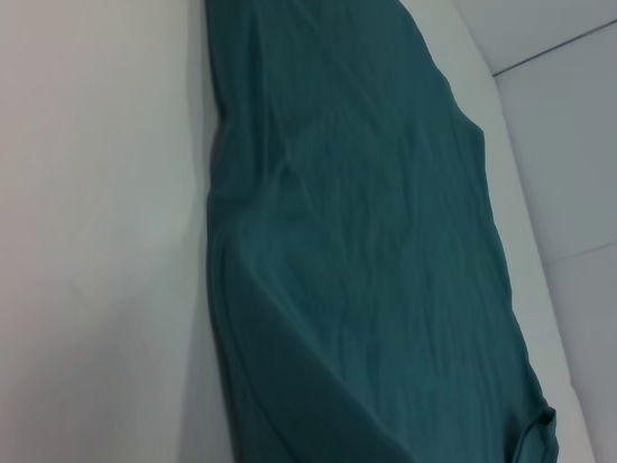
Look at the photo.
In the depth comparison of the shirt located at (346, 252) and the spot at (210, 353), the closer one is the spot at (210, 353).
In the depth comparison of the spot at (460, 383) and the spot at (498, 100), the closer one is the spot at (460, 383).
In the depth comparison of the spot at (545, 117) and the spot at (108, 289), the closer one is the spot at (108, 289).
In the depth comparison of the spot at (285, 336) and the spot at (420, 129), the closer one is the spot at (285, 336).
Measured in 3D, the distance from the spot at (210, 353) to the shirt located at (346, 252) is 145 mm.
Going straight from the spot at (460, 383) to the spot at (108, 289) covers 322 mm.
